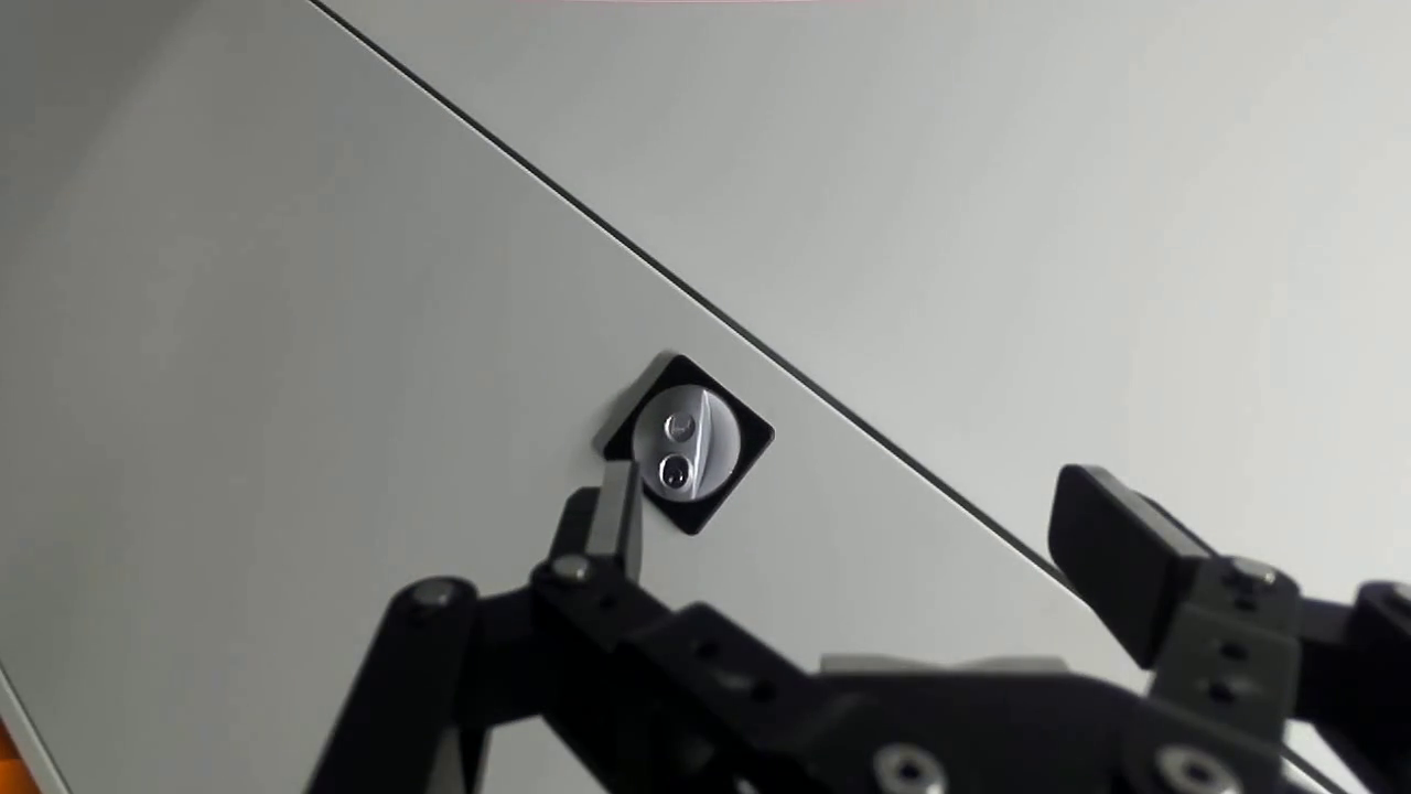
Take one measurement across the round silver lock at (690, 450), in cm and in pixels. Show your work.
Real size ≈ 7.8 cm
Endpoints: (666, 389), (708, 495)
Size in pixels = √((708 − 666)² + (495 − 389)²) = 114 px
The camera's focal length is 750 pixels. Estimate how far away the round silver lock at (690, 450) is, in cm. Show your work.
Depth = focal length × real size ÷ size in pixels = 750 × 7.8 ÷ 114 = 51.3 cm
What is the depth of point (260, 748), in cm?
56.9
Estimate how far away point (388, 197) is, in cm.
62.9
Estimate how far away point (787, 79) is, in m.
0.544
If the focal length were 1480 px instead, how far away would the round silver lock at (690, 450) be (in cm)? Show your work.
Depth = focal length × real size ÷ size in pixels = 1480 × 7.8 ÷ 114 = 101.3 cm
